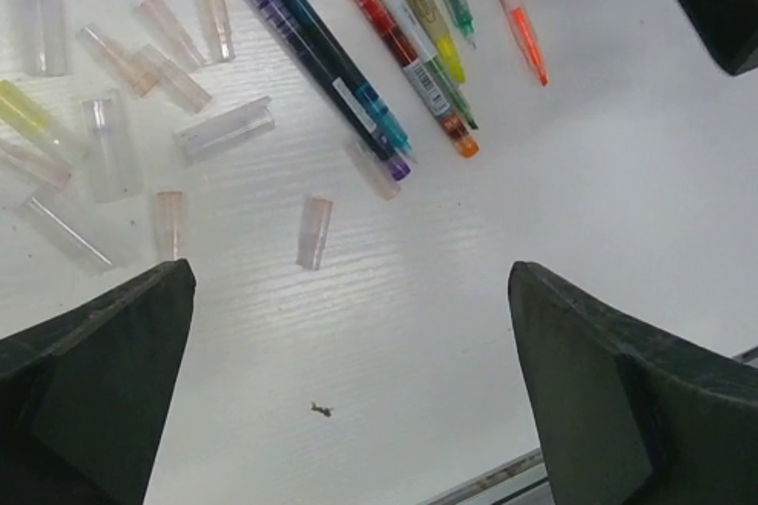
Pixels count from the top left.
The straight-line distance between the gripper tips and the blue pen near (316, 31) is 15.2 cm.
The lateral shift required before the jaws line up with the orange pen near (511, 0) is 7.8 cm to the right.
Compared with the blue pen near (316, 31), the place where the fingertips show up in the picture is lower.
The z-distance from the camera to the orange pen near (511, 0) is 31.3 cm.
